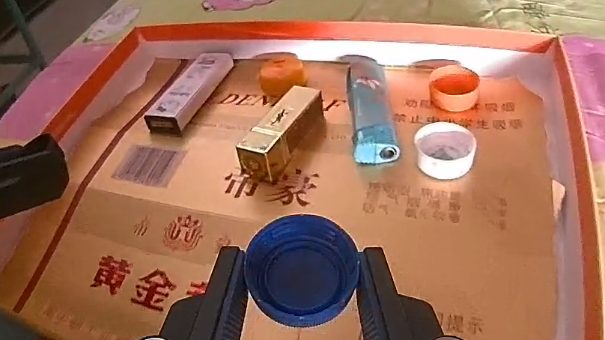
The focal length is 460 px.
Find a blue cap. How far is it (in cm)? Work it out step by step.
Location: (303, 278)
Endpoints: (302, 214), (302, 328)
Apparent span = 328 − 214 = 114 px
Real span ≈ 3.0 cm
Distance from the camera = focal length × real span / apparent span = 460 × 3.0 / 114 = 12.1 cm
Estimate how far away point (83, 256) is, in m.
0.22
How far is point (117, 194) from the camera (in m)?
0.24
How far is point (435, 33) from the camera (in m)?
0.27
